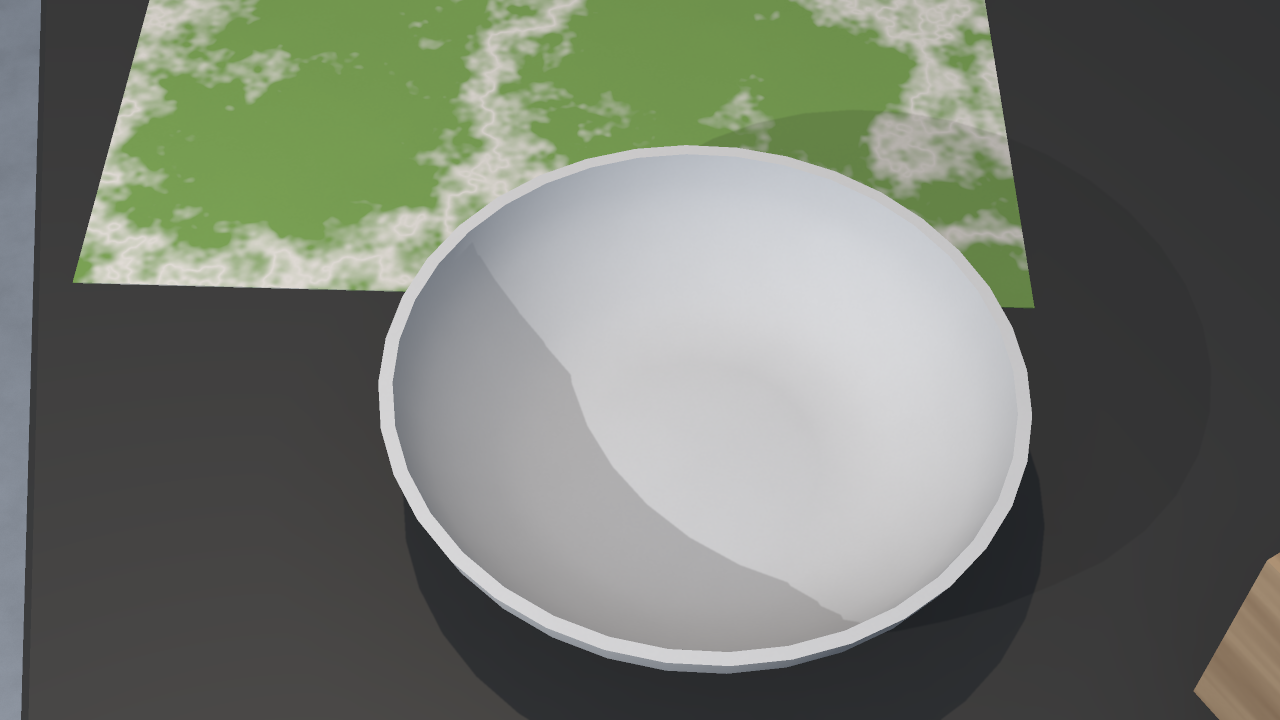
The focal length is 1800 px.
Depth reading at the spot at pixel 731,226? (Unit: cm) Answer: 43.2
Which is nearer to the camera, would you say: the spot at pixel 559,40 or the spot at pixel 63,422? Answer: spot at pixel 63,422
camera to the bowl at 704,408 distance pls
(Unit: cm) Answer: 41.6
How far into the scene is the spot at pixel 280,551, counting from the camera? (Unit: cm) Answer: 39.4
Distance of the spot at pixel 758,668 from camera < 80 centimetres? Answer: yes
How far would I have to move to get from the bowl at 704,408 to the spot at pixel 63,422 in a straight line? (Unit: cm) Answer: 14.7
